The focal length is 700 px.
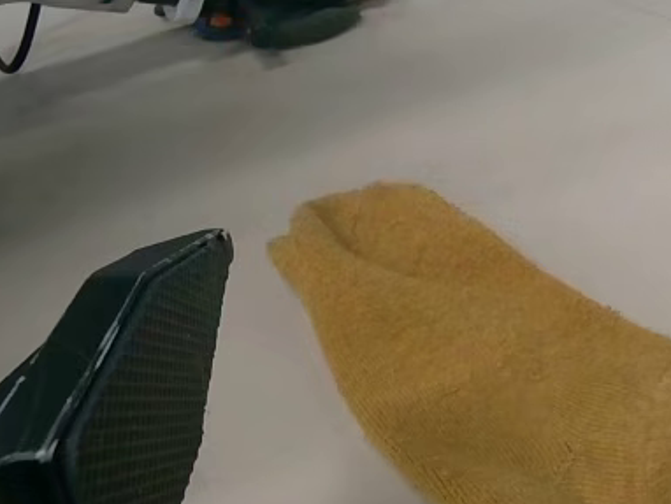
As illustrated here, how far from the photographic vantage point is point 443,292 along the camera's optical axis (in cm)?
20.6

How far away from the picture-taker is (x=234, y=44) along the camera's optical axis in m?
0.425

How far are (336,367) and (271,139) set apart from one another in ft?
0.483

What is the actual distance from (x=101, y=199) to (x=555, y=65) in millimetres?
224

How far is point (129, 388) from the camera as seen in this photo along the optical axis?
0.231ft

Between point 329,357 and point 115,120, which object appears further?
point 115,120

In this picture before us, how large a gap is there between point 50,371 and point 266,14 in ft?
1.212

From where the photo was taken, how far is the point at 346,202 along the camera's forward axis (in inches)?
10.00

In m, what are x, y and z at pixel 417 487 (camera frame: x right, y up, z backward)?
(0.019, -0.054, -0.166)

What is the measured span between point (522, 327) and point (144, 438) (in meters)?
0.138

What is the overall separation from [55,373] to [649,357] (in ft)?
0.506

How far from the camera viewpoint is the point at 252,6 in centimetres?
40.4

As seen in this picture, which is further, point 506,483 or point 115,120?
point 115,120

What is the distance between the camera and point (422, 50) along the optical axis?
1.238ft

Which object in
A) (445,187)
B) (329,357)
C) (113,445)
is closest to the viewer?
(113,445)

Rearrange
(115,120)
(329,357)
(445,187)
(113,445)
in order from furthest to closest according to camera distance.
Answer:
(115,120)
(445,187)
(329,357)
(113,445)

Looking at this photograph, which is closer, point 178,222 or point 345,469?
point 345,469

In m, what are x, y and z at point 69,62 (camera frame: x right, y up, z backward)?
(-0.166, 0.119, -0.442)

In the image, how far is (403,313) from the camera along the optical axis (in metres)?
0.204

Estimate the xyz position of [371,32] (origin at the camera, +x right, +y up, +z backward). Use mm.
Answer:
(21, 133, -411)

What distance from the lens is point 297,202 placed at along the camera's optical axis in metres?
0.273

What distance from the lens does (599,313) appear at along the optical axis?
194 mm
